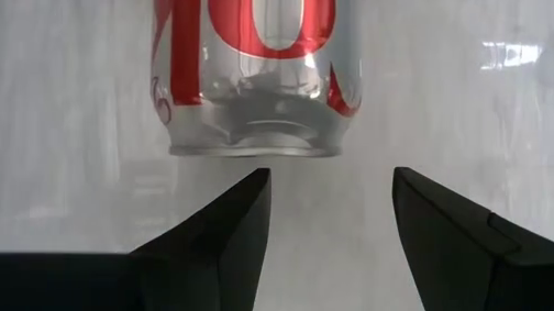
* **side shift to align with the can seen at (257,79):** 0.8in left
